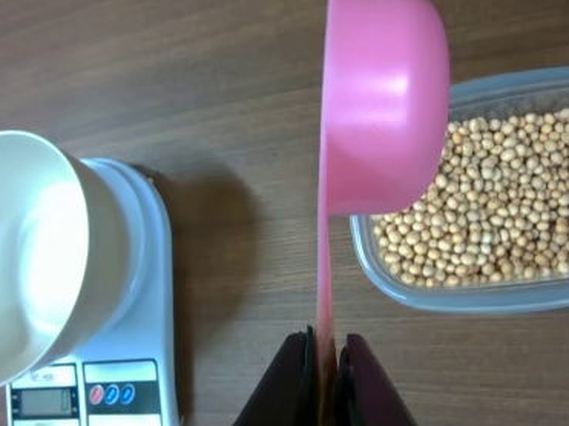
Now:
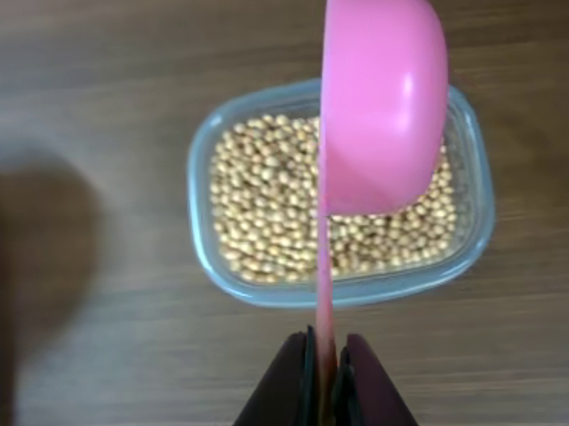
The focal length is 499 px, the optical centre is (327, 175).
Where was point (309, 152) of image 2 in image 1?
[465, 155]
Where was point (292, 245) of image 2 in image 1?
[451, 250]
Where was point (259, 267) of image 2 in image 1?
[419, 270]
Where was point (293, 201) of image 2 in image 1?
[451, 205]
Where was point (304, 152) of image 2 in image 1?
[460, 155]
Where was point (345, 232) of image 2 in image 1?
[506, 236]
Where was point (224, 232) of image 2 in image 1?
[383, 235]
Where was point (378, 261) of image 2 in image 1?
[542, 267]
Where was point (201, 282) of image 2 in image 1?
[362, 284]
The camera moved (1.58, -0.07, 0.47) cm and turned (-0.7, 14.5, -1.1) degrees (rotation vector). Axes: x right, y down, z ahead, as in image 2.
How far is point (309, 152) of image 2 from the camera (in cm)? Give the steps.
Same point in image 1: (465, 155)
Lens distortion: small
Without the rotation = (465, 155) rotated by (0.7, -14.5, 1.1) degrees = (336, 151)
Shift in x = 336 − 309 = 27 px
Pixels from centre = 336 − 327 = 9 px
Depth = (focal length × move right − pixels from centre × move ahead) ÷ shift = (499 × 1.58 − 9 × 0.47) ÷ 27 = (788.42 − 4.23) ÷ 27 = 784.19 ÷ 27 = 29.0 cm
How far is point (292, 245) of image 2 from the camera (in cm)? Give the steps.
Same point in image 1: (451, 250)
Lens distortion: small
Without the rotation = (451, 250) rotated by (0.7, -14.5, 1.1) degrees = (321, 243)
Shift in x = 321 − 292 = 29 px
Pixels from centre = 321 − 327 = -6 px
Depth = (focal length × move right − pixels from centre × move ahead) ÷ shift = (499 × 1.58 − (-6) × 0.47) ÷ 29 = (788.42 − (-2.82)) ÷ 29 = 791.24 ÷ 29 = 27.3 cm
